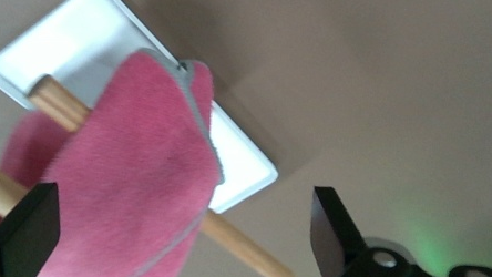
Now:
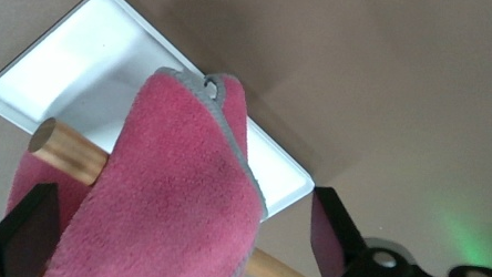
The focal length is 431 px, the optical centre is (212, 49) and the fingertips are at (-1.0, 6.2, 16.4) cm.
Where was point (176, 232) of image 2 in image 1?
[142, 179]
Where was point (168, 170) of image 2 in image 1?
[139, 126]
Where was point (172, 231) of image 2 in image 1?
[139, 176]
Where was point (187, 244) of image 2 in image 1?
[151, 190]
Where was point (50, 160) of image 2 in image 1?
[41, 105]
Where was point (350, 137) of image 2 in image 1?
[312, 132]
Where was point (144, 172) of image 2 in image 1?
[119, 125]
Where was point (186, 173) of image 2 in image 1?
[153, 131]
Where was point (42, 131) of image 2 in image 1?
[37, 82]
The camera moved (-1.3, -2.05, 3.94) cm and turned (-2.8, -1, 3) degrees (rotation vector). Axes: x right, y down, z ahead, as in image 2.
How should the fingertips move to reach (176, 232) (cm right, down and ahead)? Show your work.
Same point in image 1: (142, 179)
Lens distortion: small
Without the rotation = (142, 179) rotated by (2.8, 1, -3) degrees = (157, 159)
Parallax in y = 159 − 232 = -73 px
Pixels from centre = 159 − 49 = 110 px
Depth = (focal length × move down − pixels from centre × move ahead) / parallax = (431 × (-2.05) − 110 × 3.94) / (-73) = (-883.55 − 433.4) / (-73) = -1316.95 / (-73) = 18.0 cm
Right of the camera = (x − centre x) × depth / focal length = (176 − 212) × 18.0 / 431 = -1.5 cm
Down from the camera = (y − centre y) × depth / focal length = (232 − 49) × 18.0 / 431 = 7.6 cm
From the fingertips = (right, down, depth) − fingertips = (-1.5, 7.6, 18.0) − (-1.0, 6.2, 16.4) = (-0.5, 1.4, 1.6) cm
Would the fingertips close on that exact spot? no
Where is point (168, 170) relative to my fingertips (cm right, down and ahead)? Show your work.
Same point in image 1: (139, 126)
Lens distortion: small
Without the rotation = (139, 126) rotated by (2.8, 1, -3) degrees = (151, 108)
Parallax in y = 108 − 170 = -62 px
Pixels from centre = 108 − 49 = 59 px
Depth = (focal length × move down − pixels from centre × move ahead) / parallax = (431 × (-2.05) − 59 × 3.94) / (-62) = (-883.55 − 232.46) / (-62) = -1116.01 / (-62) = 18.0 cm
Right of the camera = (x − centre x) × depth / focal length = (168 − 212) × 18.0 / 431 = -1.8 cm
Down from the camera = (y − centre y) × depth / focal length = (170 − 49) × 18.0 / 431 = 5.1 cm
From the fingertips = (right, down, depth) − fingertips = (-1.8, 5.1, 18.0) − (-1.0, 6.2, 16.4) = (-0.8, -1.1, 1.6) cm
Would the fingertips close on that exact spot? no
